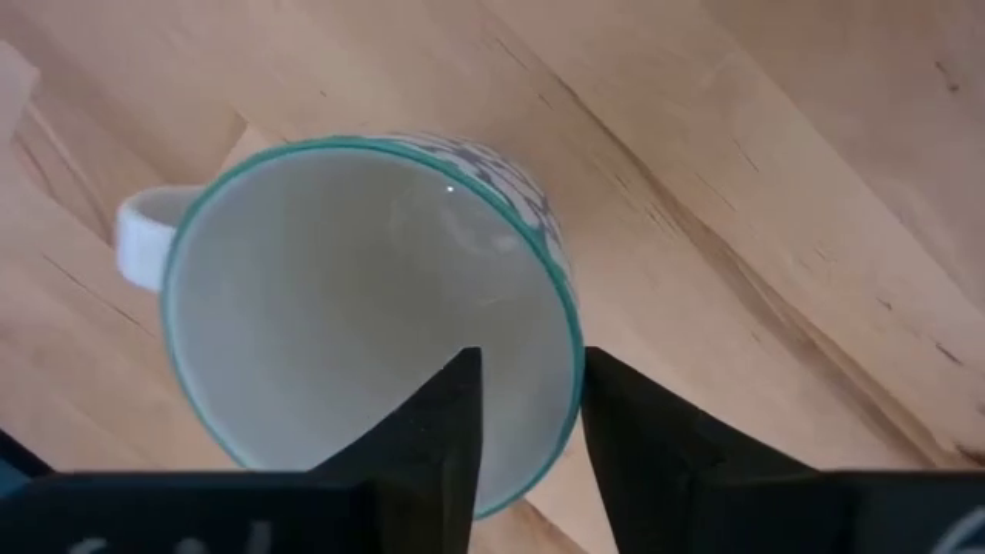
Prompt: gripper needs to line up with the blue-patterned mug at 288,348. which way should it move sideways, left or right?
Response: left

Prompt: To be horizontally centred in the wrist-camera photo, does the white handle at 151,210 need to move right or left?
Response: right

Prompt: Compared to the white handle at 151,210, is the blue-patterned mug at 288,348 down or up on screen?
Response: down

